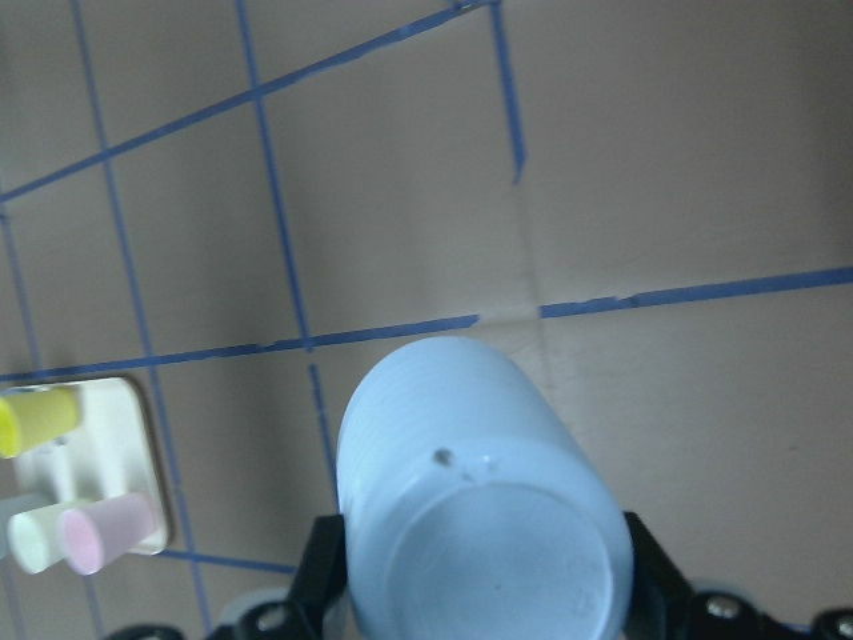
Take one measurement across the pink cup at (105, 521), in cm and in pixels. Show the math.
True size ≈ 6.5 cm
Edge pixels: (99, 501), (117, 557)
Size in pixels = sqrt((117 - 99)^2 + (557 - 501)^2) = 59 px
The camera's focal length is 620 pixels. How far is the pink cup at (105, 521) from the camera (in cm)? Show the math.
Distance from the camera = focal length * true size / size in pixels = 620 * 6.5 / 59 = 68.3 cm
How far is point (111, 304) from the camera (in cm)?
75.0
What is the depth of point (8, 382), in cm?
86.4
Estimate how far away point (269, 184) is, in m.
0.622
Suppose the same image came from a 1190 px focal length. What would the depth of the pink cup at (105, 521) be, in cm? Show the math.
Distance from the camera = focal length * true size / size in pixels = 1190 * 6.5 / 59 = 131.1 cm
